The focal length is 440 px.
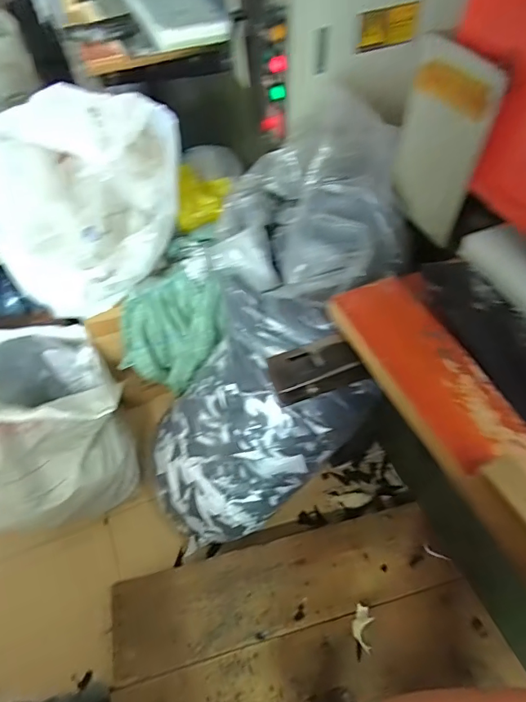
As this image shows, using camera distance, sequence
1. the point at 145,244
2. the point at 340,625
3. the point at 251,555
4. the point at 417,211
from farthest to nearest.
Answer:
the point at 251,555, the point at 340,625, the point at 145,244, the point at 417,211

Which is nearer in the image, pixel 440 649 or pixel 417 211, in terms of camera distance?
pixel 417 211

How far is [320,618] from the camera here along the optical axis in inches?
46.52

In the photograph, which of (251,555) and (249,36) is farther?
(251,555)

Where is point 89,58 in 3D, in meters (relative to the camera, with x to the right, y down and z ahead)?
(-0.478, -0.803, 1.223)

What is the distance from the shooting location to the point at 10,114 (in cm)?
91.0

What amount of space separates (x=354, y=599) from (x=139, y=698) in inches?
23.02

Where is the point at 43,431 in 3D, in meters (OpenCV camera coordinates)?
(-0.656, 0.241, 1.326)

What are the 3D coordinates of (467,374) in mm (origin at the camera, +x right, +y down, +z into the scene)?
(263, 31, 573)

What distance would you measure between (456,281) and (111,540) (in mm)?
1330

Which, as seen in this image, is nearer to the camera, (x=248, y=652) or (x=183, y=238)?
(x=248, y=652)

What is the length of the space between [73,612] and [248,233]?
1274mm

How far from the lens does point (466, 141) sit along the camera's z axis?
65.7cm

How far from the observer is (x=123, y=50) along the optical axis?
123.5 centimetres

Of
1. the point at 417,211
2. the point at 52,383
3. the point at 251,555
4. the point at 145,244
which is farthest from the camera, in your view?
the point at 52,383

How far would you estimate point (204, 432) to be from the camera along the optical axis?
49.36 inches

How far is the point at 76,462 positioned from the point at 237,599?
25.66 inches

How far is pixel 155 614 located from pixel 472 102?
134.1 centimetres

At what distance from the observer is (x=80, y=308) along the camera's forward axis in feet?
4.13

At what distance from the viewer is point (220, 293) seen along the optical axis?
4.484 ft

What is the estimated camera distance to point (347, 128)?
959 millimetres

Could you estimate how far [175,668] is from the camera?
3.666 feet

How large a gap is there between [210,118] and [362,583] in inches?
79.90
